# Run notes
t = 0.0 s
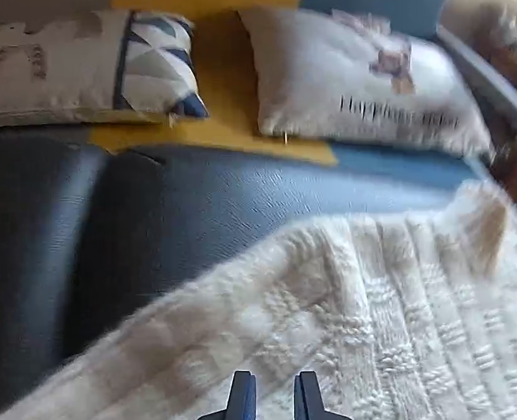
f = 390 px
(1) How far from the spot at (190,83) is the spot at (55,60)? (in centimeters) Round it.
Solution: 21
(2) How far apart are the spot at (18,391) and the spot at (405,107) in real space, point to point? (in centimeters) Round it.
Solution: 71
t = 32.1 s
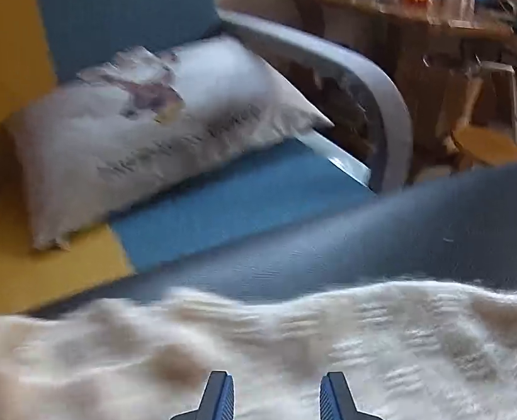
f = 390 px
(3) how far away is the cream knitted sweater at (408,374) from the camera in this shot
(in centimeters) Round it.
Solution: 15
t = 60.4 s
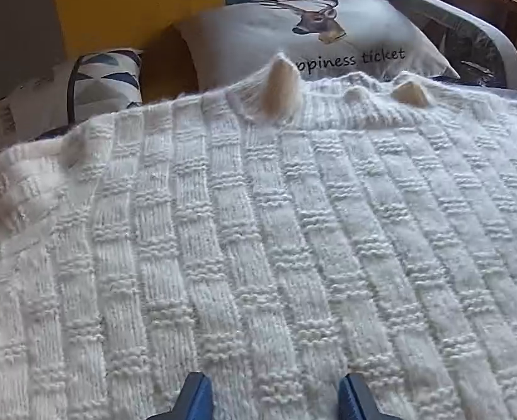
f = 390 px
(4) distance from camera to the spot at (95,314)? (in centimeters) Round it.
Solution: 14
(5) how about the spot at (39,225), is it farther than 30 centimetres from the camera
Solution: no
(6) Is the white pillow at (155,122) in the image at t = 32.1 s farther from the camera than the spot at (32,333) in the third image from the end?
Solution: yes
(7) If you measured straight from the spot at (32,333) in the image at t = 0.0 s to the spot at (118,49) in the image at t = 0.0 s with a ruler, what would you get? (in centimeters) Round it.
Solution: 48
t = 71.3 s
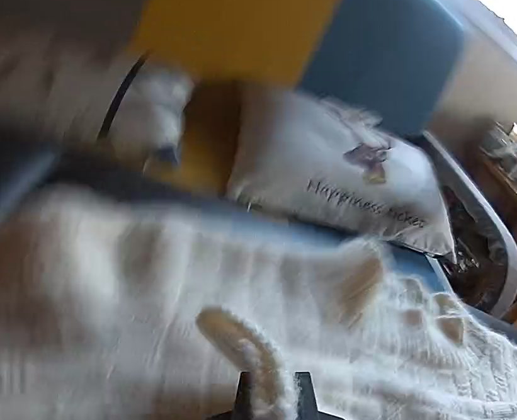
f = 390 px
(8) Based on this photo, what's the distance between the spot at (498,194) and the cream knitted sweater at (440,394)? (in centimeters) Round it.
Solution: 127
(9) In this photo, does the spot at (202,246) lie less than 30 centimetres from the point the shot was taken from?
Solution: yes
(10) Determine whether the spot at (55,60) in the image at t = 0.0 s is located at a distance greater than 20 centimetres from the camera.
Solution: yes
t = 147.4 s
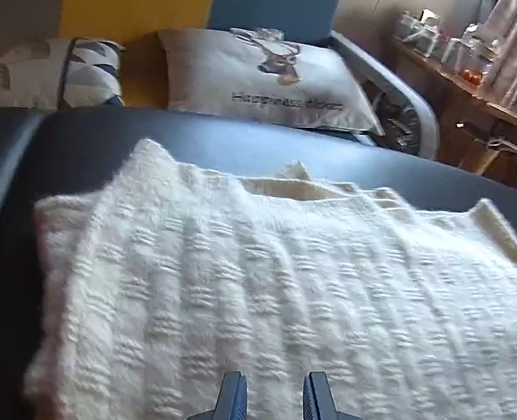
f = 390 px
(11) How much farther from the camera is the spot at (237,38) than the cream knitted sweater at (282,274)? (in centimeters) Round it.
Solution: 67
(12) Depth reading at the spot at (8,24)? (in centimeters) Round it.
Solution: 75
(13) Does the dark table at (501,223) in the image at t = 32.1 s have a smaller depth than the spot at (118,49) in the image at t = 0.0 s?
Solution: yes
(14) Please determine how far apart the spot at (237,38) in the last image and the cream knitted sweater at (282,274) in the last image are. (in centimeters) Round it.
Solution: 81
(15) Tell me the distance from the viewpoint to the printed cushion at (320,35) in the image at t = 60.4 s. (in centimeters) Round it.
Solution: 69
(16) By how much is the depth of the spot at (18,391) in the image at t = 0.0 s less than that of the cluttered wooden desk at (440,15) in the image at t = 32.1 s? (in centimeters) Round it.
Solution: 78
